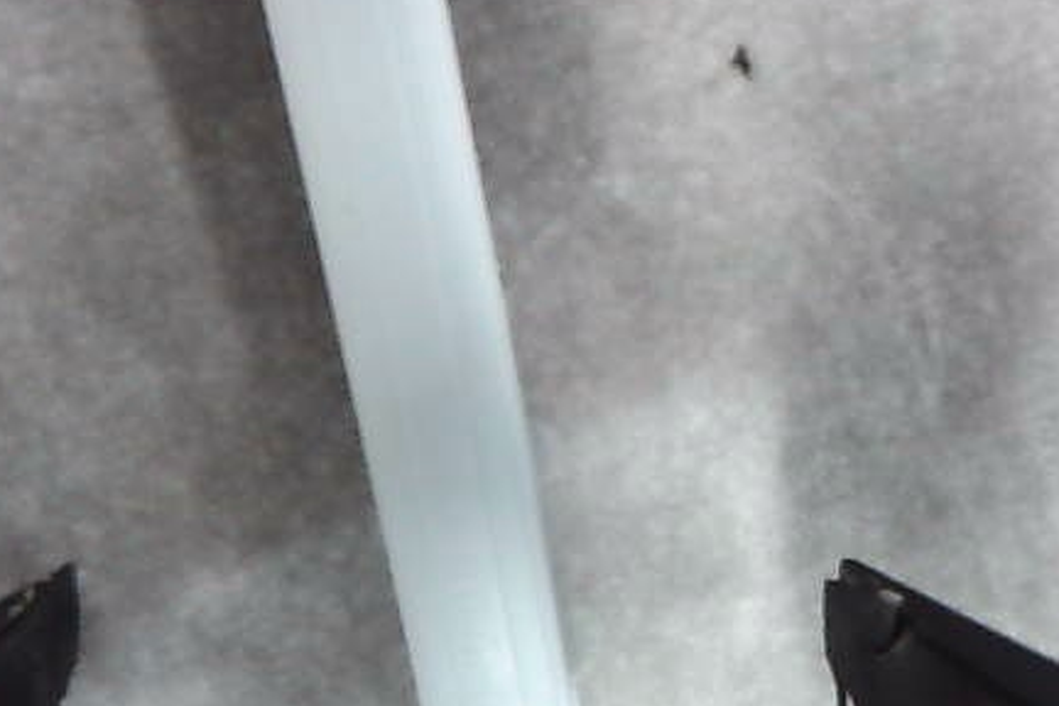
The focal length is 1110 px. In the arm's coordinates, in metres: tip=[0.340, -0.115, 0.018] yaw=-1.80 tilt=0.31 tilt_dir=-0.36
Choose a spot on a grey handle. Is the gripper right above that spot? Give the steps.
Grey handle: at (417, 329)
Where the gripper would land: (456, 604)
Error right in the picture: about -0.005 m
Error up in the picture: about 0.033 m
Picture right, in the arm's axes = (cos(yaw), sin(yaw)) = (cos(-1.80), sin(-1.80)) = (-0.227, -0.974)
Picture up, in the arm's axes = (-sin(yaw), cos(yaw)) = (0.974, -0.227)
Move = error right * picture right + error up * picture up = -0.005 * (-0.227, -0.974) + 0.033 * (0.974, -0.227) = (0.033, -0.003) m
Target = tip + move = (0.340, -0.115) + (0.033, -0.003) = (0.373, -0.118) m
Distance to move = sqrt(0.033^2 + (-0.003)^2) = 0.033 m
Lined up (within 0.02 m)? 0.033 >= 0.02, so no
